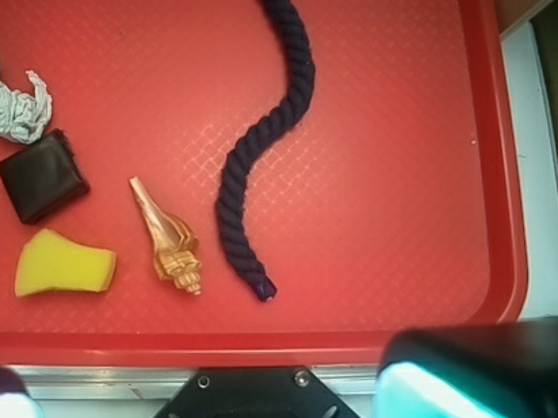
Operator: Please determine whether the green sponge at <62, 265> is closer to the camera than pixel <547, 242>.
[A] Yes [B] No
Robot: A
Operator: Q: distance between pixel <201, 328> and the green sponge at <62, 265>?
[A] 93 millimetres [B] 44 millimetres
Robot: A
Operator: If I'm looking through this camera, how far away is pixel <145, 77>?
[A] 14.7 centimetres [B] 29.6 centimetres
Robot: B
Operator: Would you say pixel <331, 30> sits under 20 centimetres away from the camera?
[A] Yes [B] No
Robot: B
